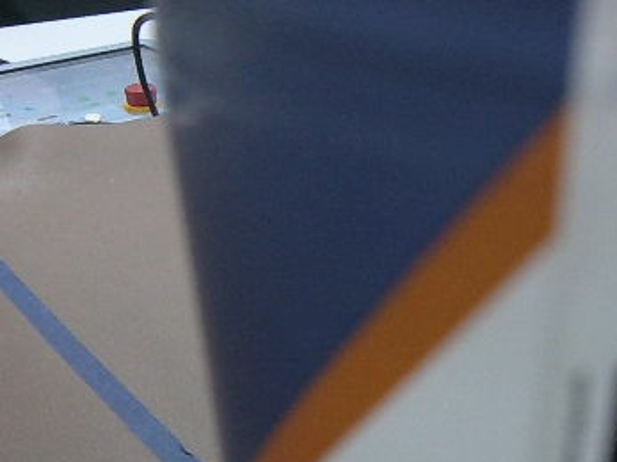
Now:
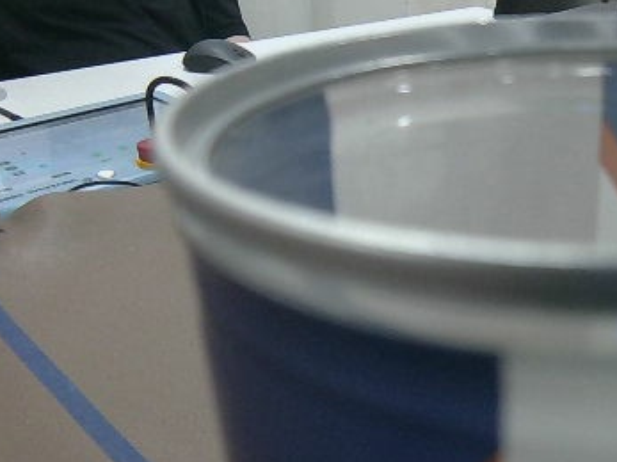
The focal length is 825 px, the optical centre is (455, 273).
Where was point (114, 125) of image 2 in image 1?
[103, 71]
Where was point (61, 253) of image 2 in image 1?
[39, 183]
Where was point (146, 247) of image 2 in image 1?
[127, 180]
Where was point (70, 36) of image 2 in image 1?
out of view
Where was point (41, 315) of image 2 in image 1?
[17, 241]
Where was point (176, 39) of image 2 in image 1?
out of view
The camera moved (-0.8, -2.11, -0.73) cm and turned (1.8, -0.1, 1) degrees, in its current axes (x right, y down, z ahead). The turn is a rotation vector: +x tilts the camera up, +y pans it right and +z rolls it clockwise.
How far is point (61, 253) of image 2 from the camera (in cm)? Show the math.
In image 1: (39, 183)
Lens distortion: small
With the camera's turn undone = (39, 183) rotated by (-1.8, 0.1, -1) degrees = (41, 216)
Shift in y = 216 - 253 = -37 px
Pixels from centre = 216 - 273 = -57 px
Depth = (focal length * move down - pixels from centre * move ahead) / shift = (825 * (-2.11) - (-57) * (-0.73)) / (-37) = (-1740.75 - 41.61) / (-37) = -1782.36 / (-37) = 48.2 cm
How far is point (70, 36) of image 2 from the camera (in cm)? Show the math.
In image 1: out of view, so can't triangulate
Depth ≈ 136.0 cm
